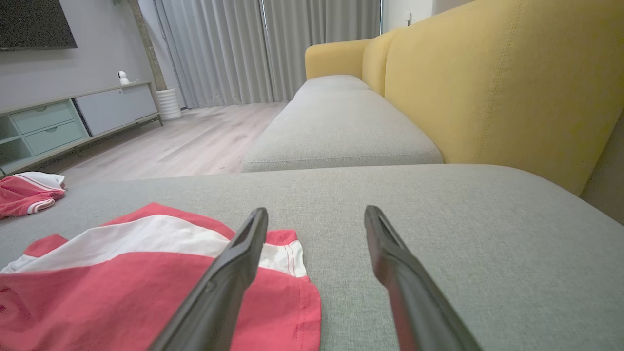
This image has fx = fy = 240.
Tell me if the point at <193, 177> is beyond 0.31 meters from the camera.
Yes.
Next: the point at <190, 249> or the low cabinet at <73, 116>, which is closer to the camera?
the point at <190, 249>
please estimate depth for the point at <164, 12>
3.16 meters.
